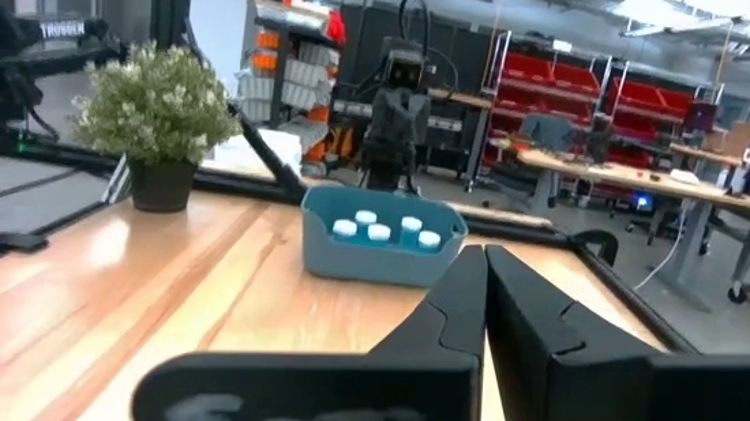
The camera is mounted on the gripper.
Any idea how wide the teal bin seen at <392, 264> is (millimetres)?
Answer:
184
camera to the potted plant seen at <153, 117> distance pls
Report lengths in millimetres.
Answer:
526
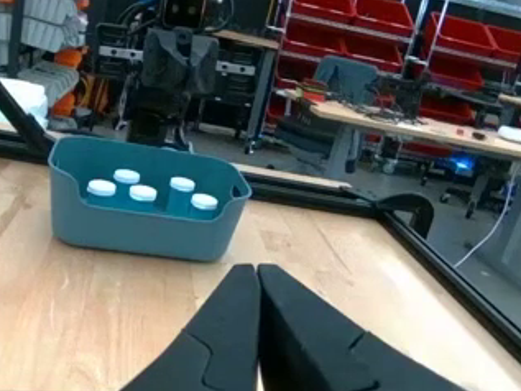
camera to the larger white cap seen at <127, 176> distance pls
Report lengths in millimetres.
Answer:
558
